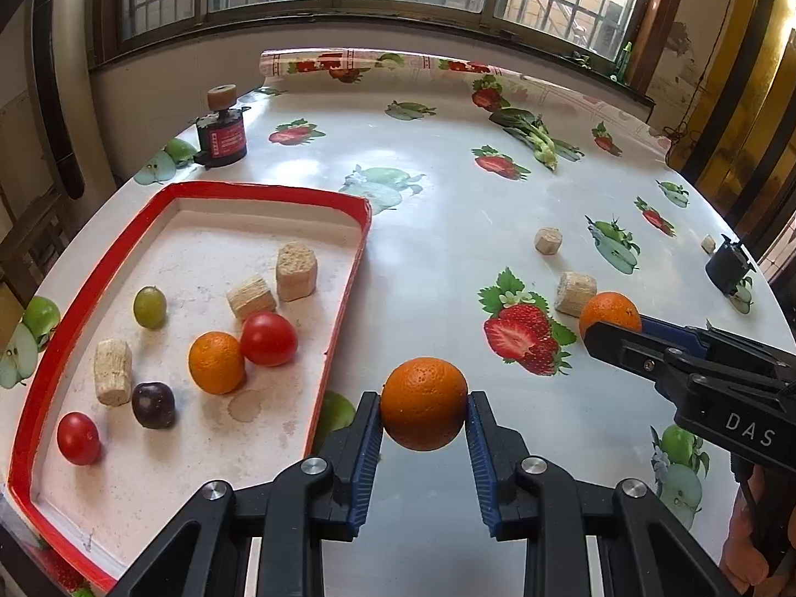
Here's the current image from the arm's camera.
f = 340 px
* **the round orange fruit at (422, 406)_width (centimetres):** 2.9
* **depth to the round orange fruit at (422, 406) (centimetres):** 10.6
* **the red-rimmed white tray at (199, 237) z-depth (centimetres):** 23.6
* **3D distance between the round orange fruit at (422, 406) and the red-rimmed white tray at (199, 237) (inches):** 9.7
